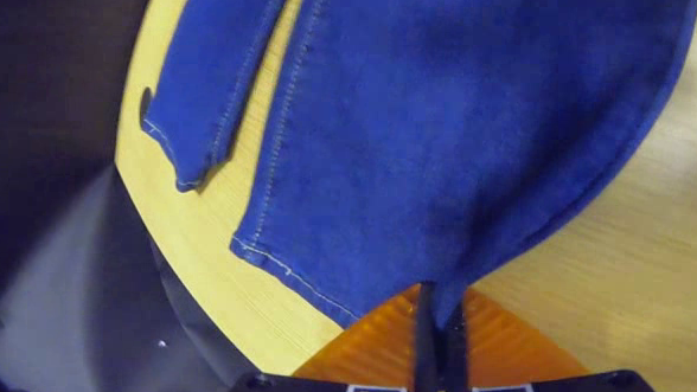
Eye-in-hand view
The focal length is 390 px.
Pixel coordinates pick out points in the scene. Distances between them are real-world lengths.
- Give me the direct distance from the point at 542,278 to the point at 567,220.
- 0.029 m
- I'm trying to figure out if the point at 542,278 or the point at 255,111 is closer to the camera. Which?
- the point at 542,278
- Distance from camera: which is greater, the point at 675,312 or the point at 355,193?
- the point at 355,193
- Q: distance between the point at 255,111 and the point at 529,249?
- 0.186 m
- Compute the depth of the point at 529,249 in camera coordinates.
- 0.130 m
